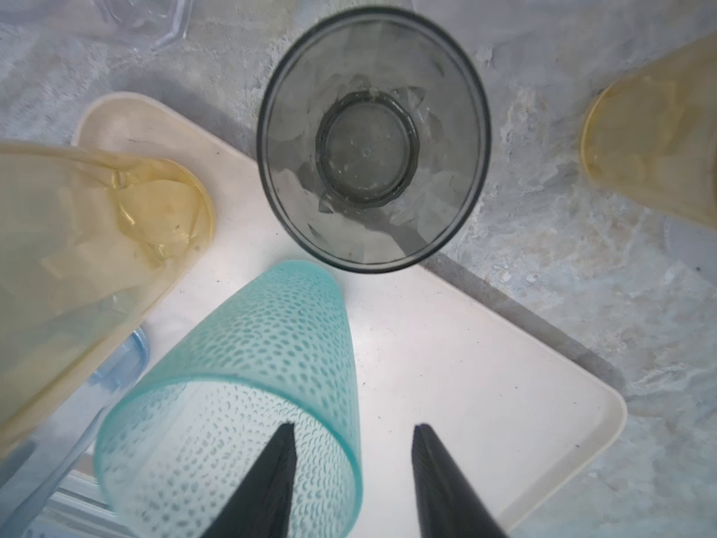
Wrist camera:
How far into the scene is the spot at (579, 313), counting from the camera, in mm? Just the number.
204
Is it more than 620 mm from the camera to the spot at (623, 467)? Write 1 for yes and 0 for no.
0
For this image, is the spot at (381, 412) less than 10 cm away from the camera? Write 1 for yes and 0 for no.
0
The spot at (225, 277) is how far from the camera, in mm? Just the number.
195
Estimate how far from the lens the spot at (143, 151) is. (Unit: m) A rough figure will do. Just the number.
0.17
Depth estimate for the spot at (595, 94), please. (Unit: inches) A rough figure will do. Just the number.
6
